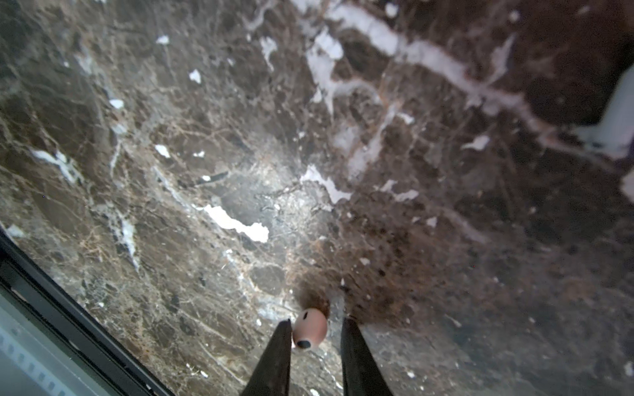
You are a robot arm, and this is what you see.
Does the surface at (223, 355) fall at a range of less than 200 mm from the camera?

Yes

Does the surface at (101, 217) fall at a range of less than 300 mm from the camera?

Yes

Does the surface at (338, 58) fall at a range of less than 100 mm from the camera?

Yes

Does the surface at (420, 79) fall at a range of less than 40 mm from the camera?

No

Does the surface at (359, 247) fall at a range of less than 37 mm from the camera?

No

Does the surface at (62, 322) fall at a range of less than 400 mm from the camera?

Yes

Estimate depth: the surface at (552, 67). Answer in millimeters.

59

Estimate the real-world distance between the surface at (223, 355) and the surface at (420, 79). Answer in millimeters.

157

